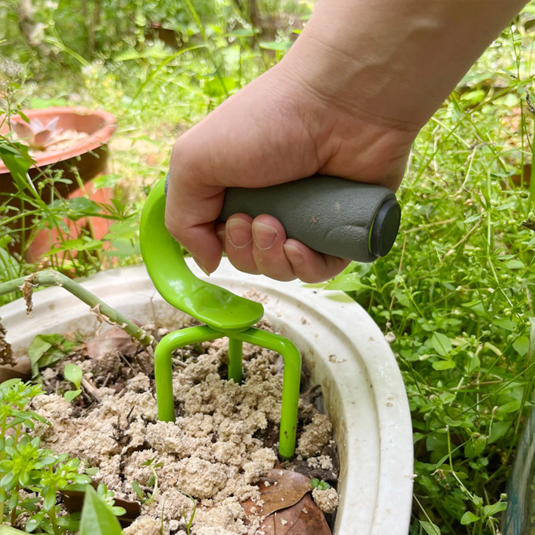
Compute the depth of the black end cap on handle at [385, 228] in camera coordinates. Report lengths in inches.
approx. 13.9in
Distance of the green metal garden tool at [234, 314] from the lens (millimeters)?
approx. 415mm
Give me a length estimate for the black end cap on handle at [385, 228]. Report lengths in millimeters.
approx. 29mm
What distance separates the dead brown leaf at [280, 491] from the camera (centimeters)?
approx. 40.2cm
